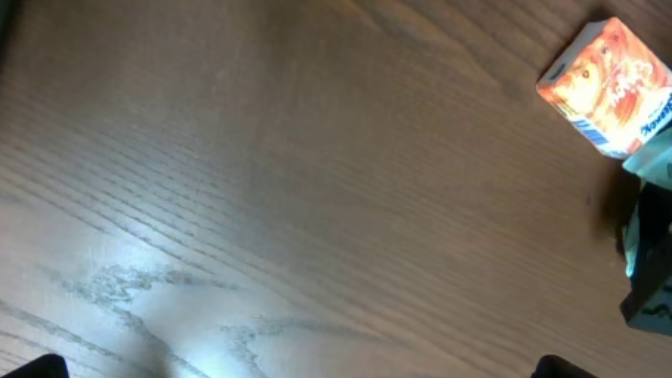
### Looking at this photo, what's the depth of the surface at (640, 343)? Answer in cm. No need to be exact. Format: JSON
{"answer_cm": 37}

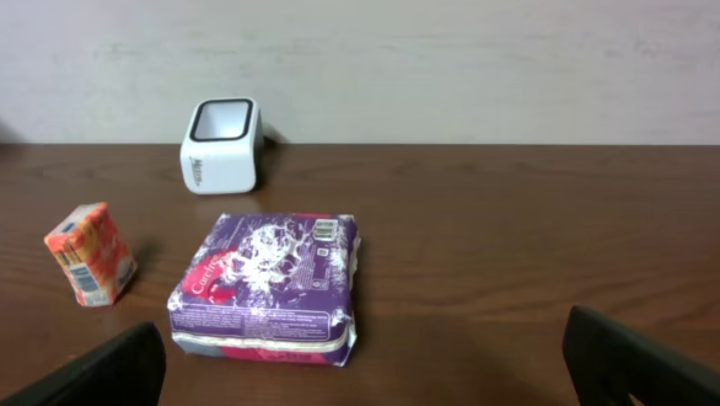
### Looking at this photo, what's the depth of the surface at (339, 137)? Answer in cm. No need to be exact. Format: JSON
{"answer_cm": 60}

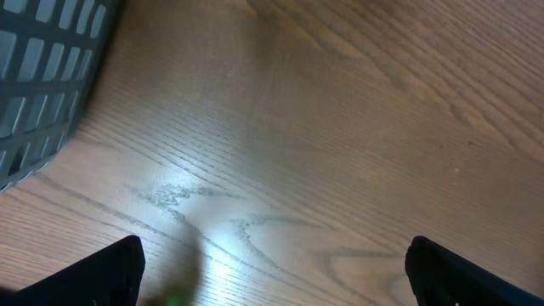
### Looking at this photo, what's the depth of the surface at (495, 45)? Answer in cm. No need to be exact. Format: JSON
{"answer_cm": 31}

